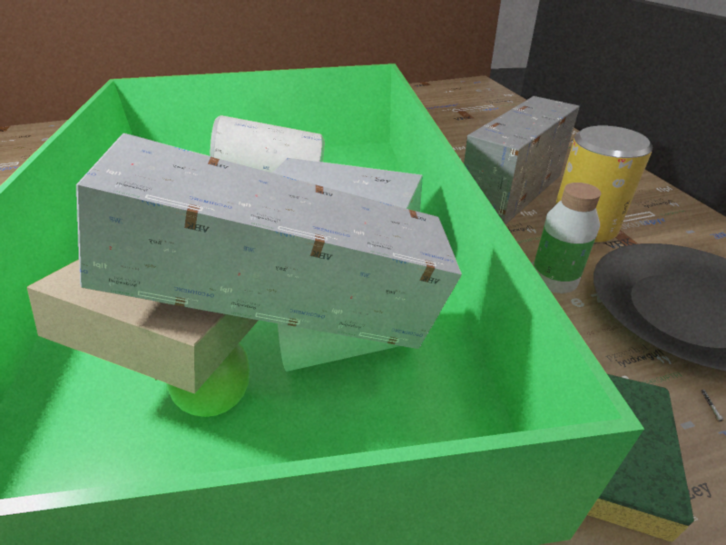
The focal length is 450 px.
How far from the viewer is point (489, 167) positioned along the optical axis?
0.51 metres

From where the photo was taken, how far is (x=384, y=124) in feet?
2.33

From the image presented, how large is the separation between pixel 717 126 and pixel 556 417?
629mm

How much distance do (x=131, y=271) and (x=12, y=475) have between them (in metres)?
0.19

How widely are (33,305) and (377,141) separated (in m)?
0.55

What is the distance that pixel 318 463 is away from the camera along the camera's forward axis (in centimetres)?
19.0

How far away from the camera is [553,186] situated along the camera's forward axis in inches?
24.20

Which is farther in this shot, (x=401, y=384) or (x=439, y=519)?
(x=401, y=384)

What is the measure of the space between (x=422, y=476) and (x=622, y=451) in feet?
0.31

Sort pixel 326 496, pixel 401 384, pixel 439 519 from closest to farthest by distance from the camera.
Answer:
pixel 326 496 → pixel 439 519 → pixel 401 384

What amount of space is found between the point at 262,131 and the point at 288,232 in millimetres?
301

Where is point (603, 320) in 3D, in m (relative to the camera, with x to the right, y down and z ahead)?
(0.222, 0.044, 0.418)

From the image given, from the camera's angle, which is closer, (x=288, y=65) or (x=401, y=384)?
(x=401, y=384)

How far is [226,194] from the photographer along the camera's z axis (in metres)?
0.25

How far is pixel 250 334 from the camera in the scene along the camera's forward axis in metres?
0.41

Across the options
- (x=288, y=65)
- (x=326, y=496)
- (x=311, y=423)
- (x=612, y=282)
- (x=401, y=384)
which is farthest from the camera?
(x=288, y=65)

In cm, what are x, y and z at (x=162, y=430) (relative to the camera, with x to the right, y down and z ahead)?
(-14.8, 11.6, 33.4)

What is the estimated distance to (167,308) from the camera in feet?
0.92

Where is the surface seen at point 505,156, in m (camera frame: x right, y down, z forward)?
(0.155, -0.125, 0.491)

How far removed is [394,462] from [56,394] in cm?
30.9

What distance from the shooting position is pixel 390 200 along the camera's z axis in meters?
0.41

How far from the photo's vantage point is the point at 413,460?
0.19 meters

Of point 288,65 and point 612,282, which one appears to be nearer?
point 612,282
